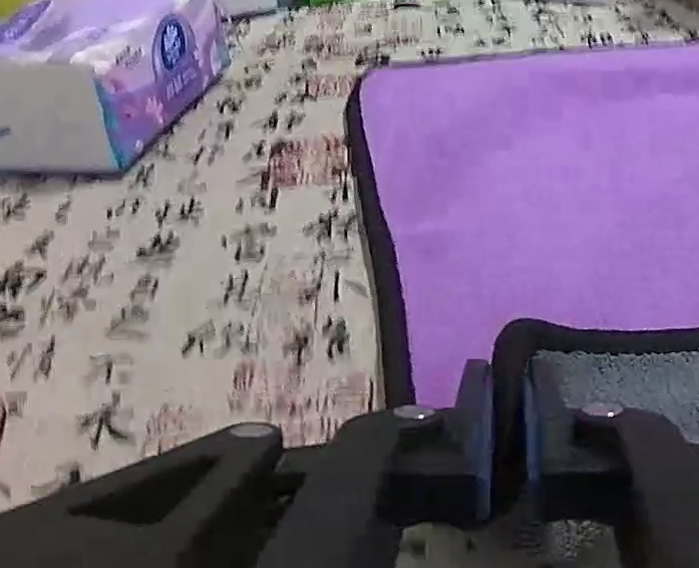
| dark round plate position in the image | No dark round plate in view |
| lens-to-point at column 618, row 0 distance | 51.3 centimetres |
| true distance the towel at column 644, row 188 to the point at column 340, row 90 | 18.4 centimetres |
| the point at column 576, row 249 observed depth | 24.6 centimetres |
